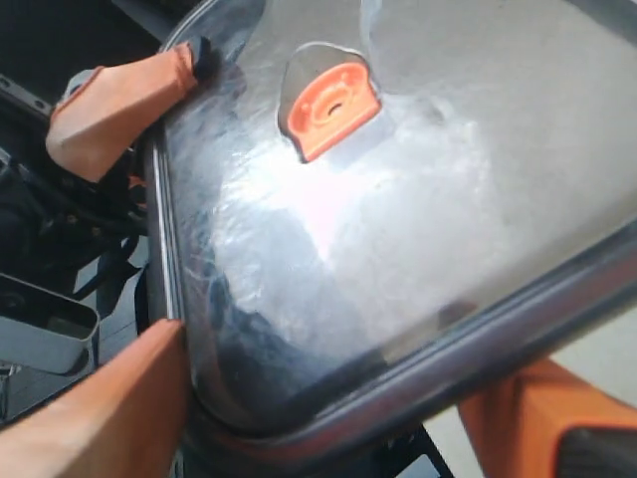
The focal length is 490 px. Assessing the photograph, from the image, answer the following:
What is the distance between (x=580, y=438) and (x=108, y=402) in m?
0.071

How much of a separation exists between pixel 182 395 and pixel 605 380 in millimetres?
280

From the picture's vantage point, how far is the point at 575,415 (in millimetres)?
73

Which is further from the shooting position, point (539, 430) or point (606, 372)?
point (606, 372)

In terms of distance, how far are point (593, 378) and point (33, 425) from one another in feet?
1.042

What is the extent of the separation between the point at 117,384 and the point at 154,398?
0.013 metres

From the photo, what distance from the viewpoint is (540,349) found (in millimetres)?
85

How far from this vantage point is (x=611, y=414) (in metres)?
0.073

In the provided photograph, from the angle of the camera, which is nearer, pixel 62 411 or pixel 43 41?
pixel 62 411

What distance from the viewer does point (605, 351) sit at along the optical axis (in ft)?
0.983

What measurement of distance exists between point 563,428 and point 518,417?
0.65 inches

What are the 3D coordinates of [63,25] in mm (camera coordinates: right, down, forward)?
(-493, -374, 963)

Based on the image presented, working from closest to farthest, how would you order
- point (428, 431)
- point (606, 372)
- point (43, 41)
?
1. point (606, 372)
2. point (428, 431)
3. point (43, 41)

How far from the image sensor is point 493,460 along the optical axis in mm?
98

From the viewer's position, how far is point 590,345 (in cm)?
30.7

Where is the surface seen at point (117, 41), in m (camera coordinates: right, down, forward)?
(-0.401, -0.356, 0.998)

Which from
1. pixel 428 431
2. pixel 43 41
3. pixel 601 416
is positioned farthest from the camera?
pixel 43 41

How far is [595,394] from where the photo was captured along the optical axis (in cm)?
7.9

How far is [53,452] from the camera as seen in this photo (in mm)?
66

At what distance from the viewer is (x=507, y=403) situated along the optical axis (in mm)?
90

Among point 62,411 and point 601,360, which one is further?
point 601,360

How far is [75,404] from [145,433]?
1.9 centimetres

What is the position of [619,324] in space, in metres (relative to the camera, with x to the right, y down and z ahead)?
(0.182, 0.064, 0.298)
